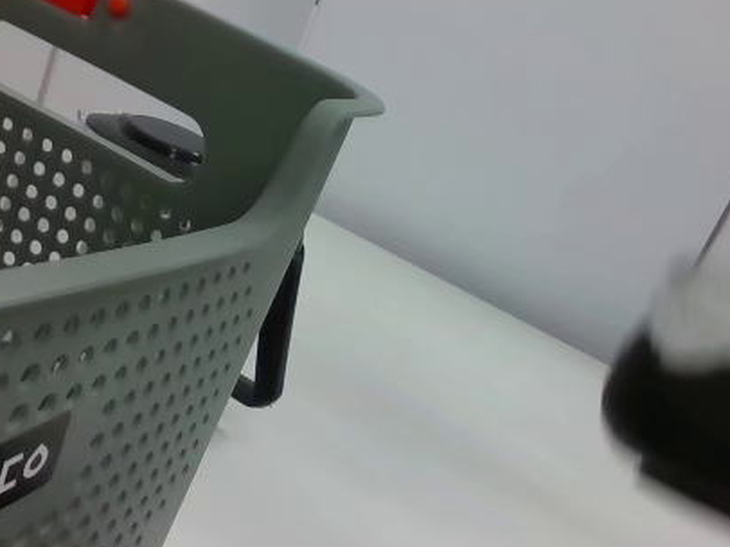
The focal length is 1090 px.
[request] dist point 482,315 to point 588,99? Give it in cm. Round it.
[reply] approx. 21 cm
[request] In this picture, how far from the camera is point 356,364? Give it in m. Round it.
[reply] approx. 0.70 m
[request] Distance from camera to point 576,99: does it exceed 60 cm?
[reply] yes
